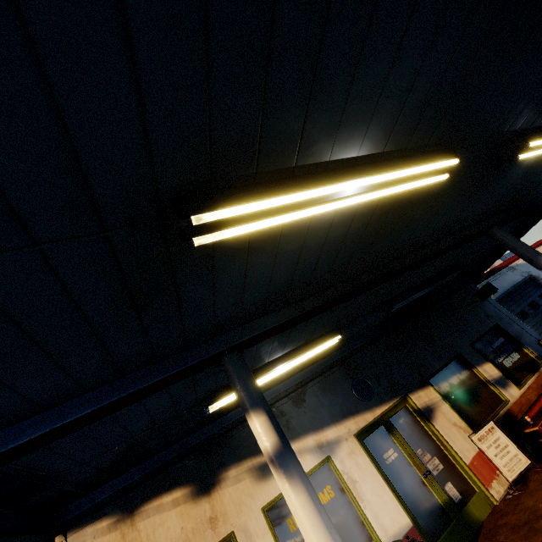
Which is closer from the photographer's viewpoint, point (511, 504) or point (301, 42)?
point (301, 42)

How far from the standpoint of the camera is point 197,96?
1.36 meters

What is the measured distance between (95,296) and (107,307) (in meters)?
0.16

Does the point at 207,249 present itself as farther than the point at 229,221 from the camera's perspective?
Yes

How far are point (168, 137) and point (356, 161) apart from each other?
5.22ft

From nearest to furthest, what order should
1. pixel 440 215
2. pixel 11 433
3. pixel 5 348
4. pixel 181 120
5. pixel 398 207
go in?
pixel 181 120 < pixel 5 348 < pixel 11 433 < pixel 398 207 < pixel 440 215

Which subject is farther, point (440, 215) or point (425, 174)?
point (440, 215)

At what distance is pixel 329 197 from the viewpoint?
2295 millimetres

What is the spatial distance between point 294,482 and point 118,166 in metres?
2.89

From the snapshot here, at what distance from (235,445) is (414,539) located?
12.3 ft

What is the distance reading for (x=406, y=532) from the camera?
525cm

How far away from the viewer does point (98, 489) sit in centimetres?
489

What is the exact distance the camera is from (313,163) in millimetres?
2096

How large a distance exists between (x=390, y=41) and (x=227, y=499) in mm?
6987

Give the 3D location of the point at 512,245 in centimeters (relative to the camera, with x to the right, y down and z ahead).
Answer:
(502, -54, 562)

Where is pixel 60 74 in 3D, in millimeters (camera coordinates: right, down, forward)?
(-822, -766, 1059)

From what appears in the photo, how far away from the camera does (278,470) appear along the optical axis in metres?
2.57

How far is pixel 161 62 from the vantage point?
119cm

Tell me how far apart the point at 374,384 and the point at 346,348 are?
3.65 feet

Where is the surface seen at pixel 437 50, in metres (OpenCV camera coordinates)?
(1.20, -1.59, 1.95)

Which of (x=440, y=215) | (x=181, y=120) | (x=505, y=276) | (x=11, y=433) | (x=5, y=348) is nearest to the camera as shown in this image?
(x=181, y=120)

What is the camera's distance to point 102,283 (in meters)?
1.85

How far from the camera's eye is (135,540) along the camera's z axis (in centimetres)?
468
